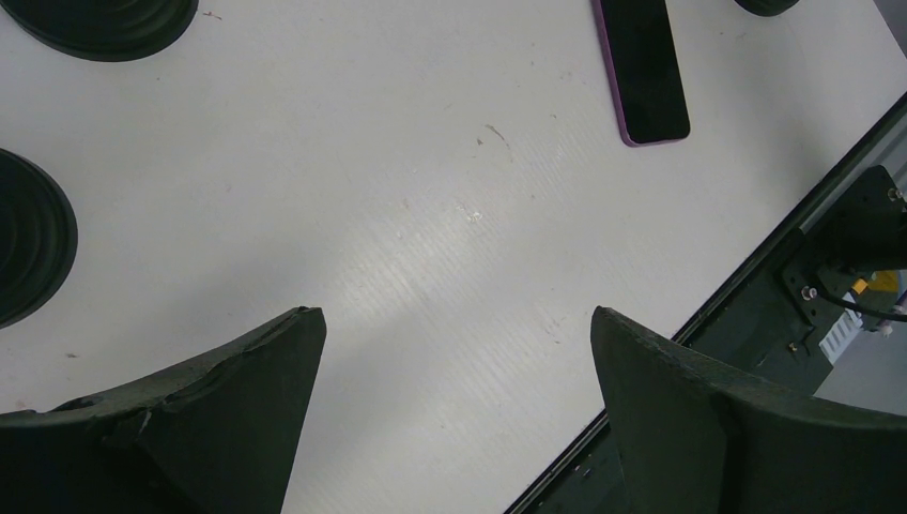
The separation between the fingertips and the phone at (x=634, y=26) measures three hundred seventy-nine millimetres.
With the gripper as reference, the round-based black stand at (x=39, y=235) sits to the left.
The fingertips would draw level with the round-based black stand at (x=39, y=235) after a forward move of one hundred two millimetres.
